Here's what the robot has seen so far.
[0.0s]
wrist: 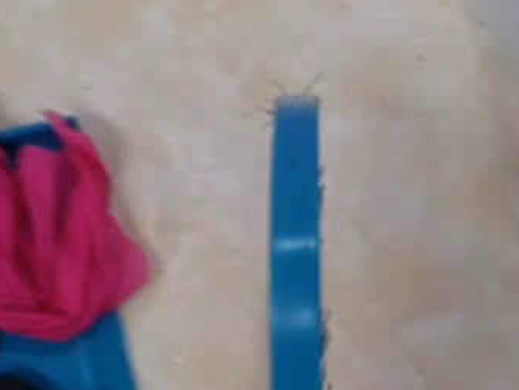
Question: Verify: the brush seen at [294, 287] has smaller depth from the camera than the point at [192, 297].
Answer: yes

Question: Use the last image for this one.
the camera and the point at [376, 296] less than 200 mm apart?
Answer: no

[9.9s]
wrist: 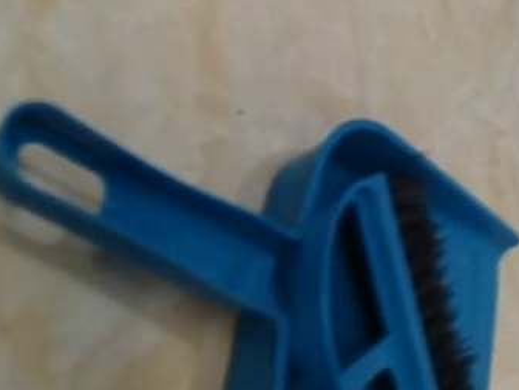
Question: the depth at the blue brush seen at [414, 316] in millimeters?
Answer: roughly 207 mm

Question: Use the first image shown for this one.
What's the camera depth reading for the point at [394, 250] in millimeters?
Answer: roughly 279 mm

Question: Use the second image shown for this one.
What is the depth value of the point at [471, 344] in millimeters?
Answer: roughly 254 mm

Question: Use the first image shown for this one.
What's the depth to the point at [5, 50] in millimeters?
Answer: roughly 286 mm

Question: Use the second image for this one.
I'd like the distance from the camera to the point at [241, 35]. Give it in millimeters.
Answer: roughly 222 mm

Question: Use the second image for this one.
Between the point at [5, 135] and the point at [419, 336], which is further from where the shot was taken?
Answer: the point at [419, 336]

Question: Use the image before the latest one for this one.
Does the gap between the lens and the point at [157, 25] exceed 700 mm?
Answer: no

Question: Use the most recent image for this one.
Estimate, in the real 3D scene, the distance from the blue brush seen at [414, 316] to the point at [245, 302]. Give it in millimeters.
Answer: roughly 51 mm

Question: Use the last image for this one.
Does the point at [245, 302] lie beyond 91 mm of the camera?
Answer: yes

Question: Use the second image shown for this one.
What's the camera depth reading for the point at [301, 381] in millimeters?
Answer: roughly 185 mm

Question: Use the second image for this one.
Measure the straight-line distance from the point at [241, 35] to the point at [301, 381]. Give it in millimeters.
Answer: roughly 99 mm

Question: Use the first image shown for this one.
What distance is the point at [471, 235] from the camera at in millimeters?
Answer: roughly 283 mm

